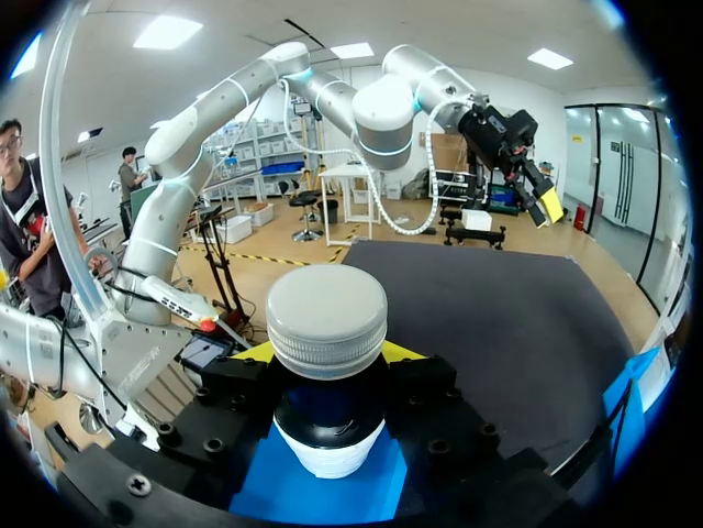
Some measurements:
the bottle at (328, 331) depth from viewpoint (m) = 0.07
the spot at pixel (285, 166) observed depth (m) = 3.86
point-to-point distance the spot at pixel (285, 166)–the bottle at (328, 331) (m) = 4.24
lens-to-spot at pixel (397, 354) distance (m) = 0.10
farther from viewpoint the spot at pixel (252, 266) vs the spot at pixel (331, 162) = spot at pixel (331, 162)
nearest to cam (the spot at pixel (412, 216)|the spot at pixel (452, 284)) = spot at pixel (452, 284)
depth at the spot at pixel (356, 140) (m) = 0.39
